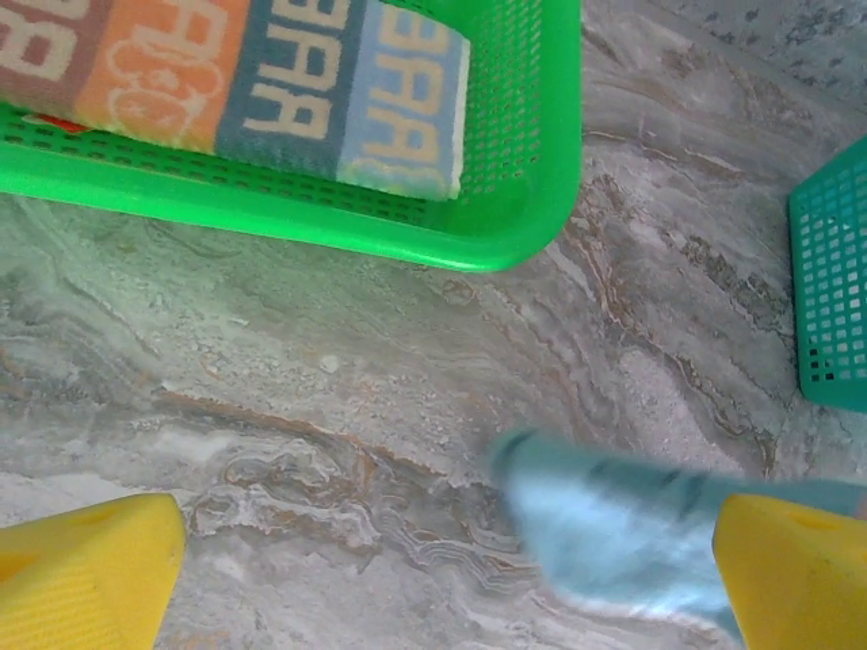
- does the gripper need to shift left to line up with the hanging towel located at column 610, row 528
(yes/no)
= no
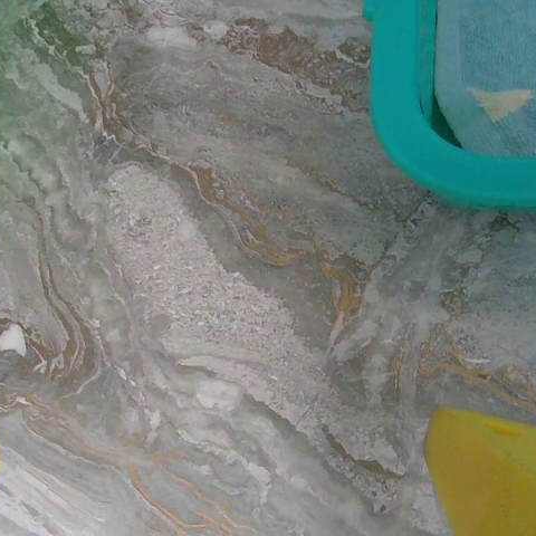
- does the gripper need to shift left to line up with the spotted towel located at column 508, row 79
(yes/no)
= no
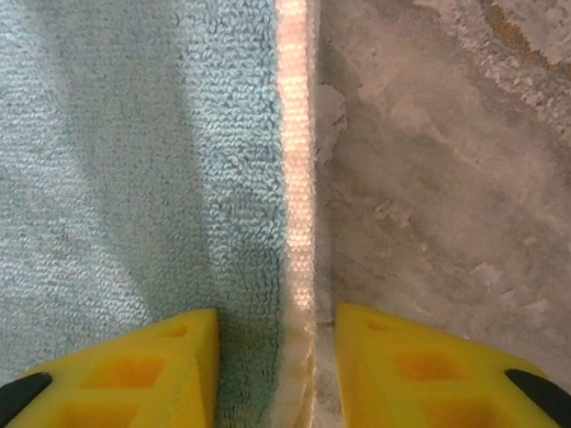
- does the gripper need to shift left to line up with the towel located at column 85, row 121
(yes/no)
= yes
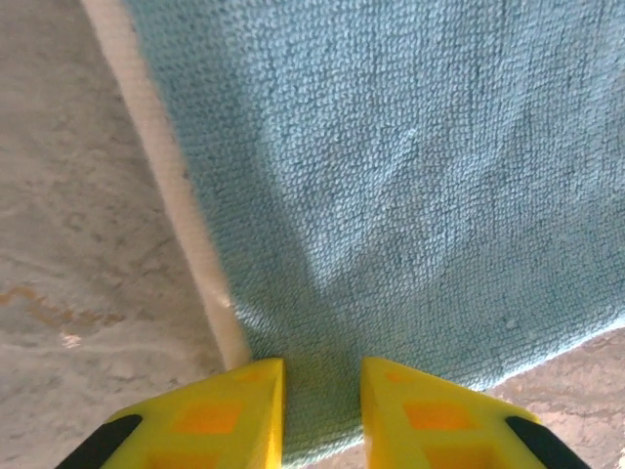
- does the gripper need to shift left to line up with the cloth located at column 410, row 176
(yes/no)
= no
